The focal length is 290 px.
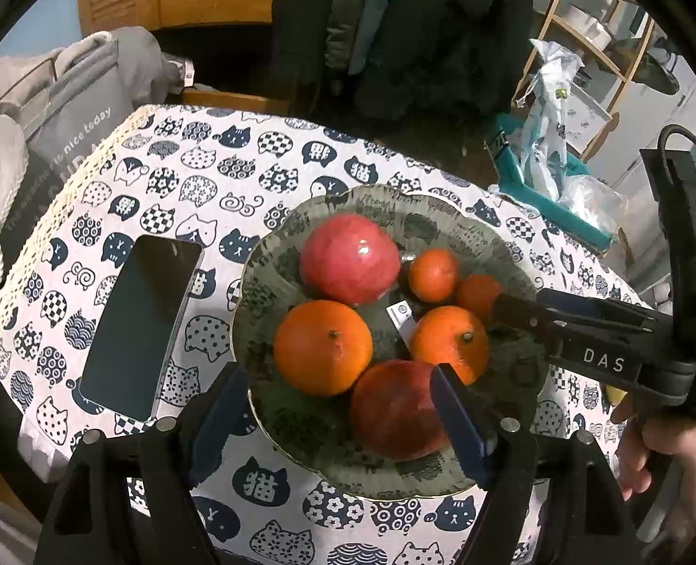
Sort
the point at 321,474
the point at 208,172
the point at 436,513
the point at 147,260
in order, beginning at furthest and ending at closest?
1. the point at 208,172
2. the point at 147,260
3. the point at 436,513
4. the point at 321,474

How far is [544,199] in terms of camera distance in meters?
0.418

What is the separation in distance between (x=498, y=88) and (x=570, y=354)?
541 mm

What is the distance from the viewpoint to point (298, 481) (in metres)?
0.162

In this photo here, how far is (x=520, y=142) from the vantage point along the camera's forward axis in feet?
1.578

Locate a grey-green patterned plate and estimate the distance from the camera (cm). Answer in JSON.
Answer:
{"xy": [291, 422], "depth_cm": 18.0}

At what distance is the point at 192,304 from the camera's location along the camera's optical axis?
217 mm

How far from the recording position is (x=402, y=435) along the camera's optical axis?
135 mm

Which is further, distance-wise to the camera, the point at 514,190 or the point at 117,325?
the point at 514,190

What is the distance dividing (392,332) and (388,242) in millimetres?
80

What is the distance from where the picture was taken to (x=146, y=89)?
39.9 cm

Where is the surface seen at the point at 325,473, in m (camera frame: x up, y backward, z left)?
(-0.110, -0.139, 0.012)

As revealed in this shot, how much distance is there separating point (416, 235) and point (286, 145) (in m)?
0.175

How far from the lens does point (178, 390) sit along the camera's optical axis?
0.179 metres

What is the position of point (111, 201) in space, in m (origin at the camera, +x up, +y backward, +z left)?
(0.091, -0.226, 0.256)

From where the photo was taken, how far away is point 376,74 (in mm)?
383

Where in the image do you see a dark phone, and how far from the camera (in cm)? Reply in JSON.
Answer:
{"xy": [142, 328], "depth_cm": 18.4}

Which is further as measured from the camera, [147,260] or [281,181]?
[281,181]

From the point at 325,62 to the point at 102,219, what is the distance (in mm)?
449
